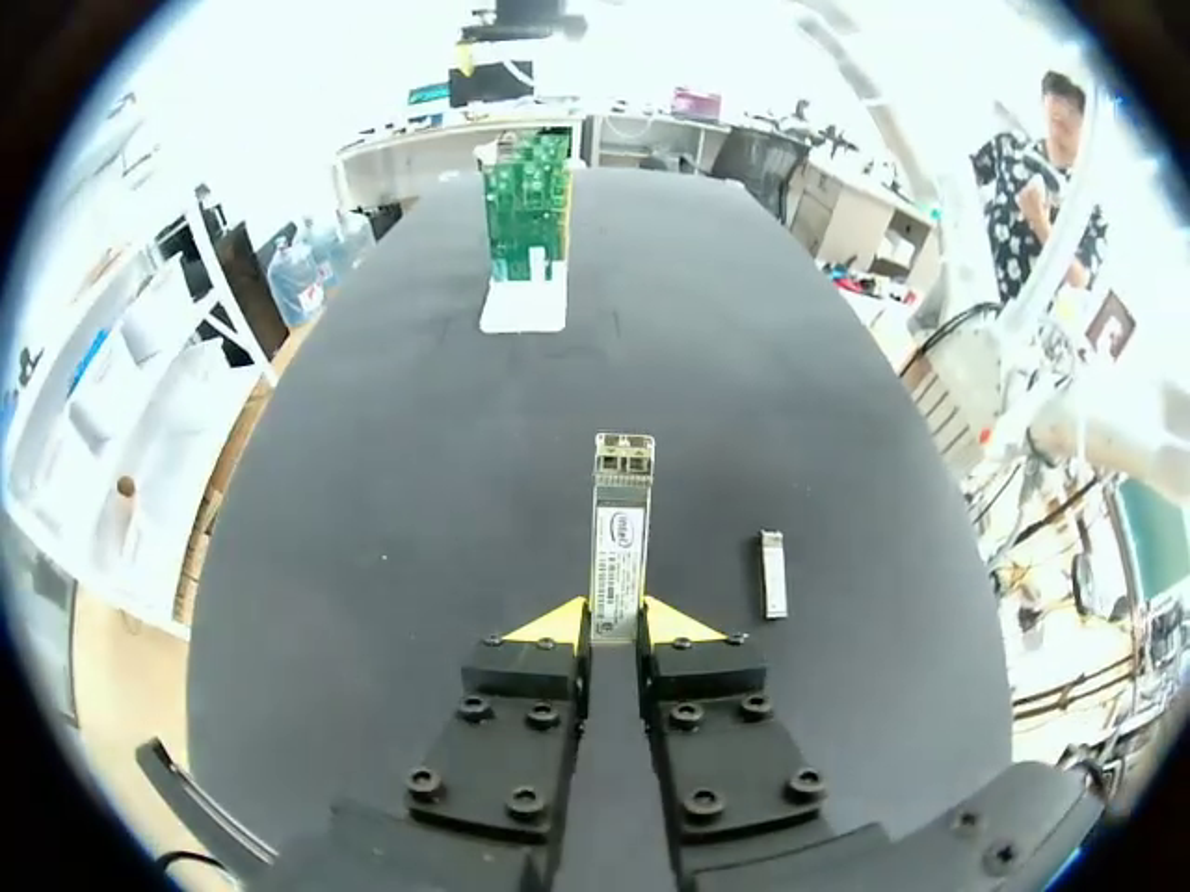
What is the depth value of the white label at 618,524? (Unit: centimetres) A rough figure will do. Number only. -> 10
